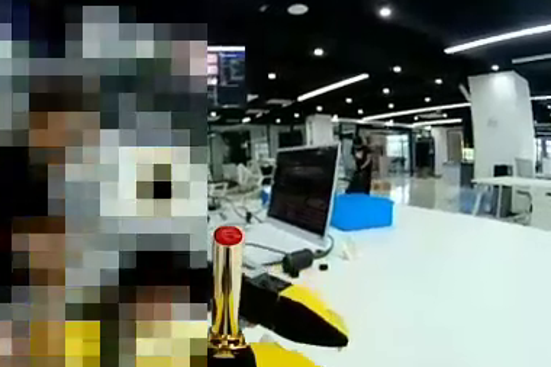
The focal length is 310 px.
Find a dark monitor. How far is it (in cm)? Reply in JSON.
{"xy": [305, 173], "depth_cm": 79.9}
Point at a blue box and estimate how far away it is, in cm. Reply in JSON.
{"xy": [355, 212], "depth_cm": 93.1}
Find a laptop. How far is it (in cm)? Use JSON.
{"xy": [295, 224], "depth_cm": 80.0}
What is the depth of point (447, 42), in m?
3.099
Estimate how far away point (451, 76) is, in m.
4.106
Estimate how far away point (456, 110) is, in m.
4.578
